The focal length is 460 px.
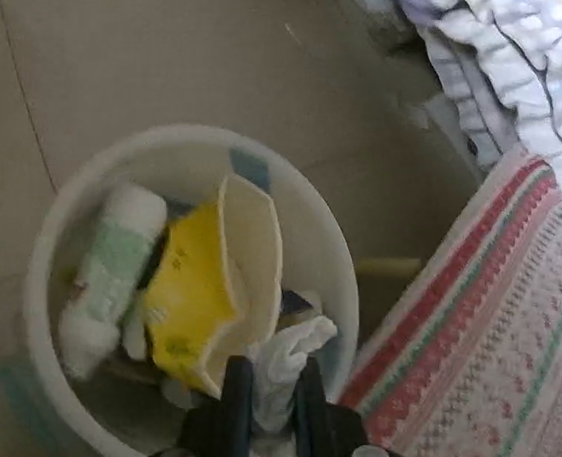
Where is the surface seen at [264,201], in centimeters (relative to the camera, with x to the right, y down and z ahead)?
(-1.0, -1.6, 26.6)

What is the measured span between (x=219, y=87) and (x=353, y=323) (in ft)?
1.528

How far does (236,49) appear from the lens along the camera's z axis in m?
0.665

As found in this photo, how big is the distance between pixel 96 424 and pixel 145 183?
0.137 metres

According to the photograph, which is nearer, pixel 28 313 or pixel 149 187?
pixel 28 313

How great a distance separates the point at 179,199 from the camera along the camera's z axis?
0.271 metres

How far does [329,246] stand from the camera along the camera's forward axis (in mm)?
274

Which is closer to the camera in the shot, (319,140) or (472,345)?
(472,345)

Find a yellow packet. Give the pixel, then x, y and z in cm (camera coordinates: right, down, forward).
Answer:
(190, 297), at (-5.0, 3.7, 24.4)

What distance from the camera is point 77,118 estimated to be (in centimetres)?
50.3

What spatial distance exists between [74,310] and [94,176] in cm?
8.3

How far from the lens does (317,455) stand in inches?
3.10

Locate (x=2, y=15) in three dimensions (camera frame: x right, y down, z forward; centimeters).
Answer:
(-37.5, -30.0, 48.4)

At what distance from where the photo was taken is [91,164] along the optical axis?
7.69 inches

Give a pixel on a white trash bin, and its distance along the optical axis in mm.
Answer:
(54, 252), 182 mm

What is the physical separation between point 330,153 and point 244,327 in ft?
1.638

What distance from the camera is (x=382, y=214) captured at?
72.2 cm

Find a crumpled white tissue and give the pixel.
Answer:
[286,359]

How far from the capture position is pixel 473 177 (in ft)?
2.982
